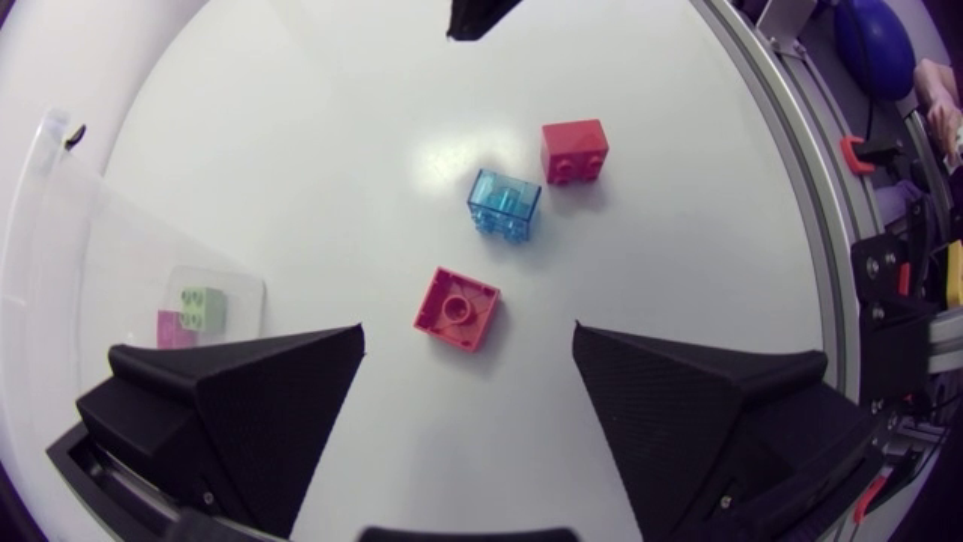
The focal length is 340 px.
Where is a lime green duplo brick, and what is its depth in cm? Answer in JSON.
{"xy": [202, 300], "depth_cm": 14.1}
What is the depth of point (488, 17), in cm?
8.3
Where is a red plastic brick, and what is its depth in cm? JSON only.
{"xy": [456, 310], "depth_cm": 16.2}
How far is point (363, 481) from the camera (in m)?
0.158
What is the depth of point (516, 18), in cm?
23.1
